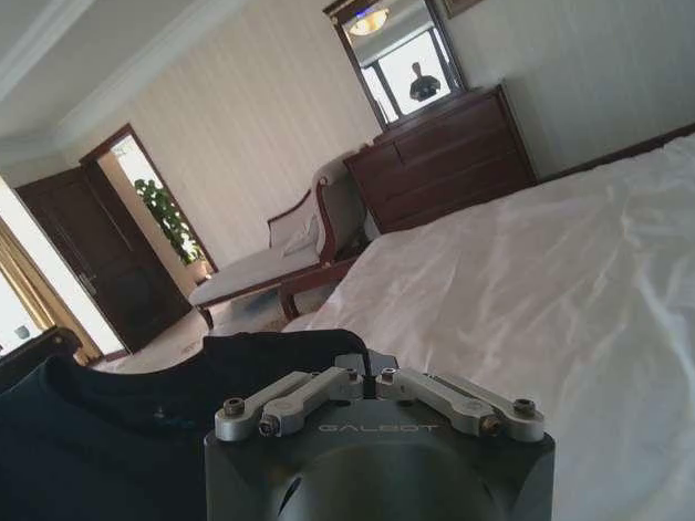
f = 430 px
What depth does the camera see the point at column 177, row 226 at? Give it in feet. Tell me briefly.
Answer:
About 16.2 ft.
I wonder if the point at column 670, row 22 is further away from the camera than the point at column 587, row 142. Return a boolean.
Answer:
False
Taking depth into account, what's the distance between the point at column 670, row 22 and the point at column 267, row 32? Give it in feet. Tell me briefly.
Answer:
The distance is about 8.7 ft.
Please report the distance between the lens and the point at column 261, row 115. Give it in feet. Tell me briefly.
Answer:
The depth is 12.0 ft.
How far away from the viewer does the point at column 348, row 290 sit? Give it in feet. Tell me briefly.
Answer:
4.3 ft.
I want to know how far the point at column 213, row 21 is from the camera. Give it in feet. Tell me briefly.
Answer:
11.3 ft from the camera.
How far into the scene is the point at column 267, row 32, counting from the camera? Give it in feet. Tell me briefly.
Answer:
Maybe 10.9 ft.
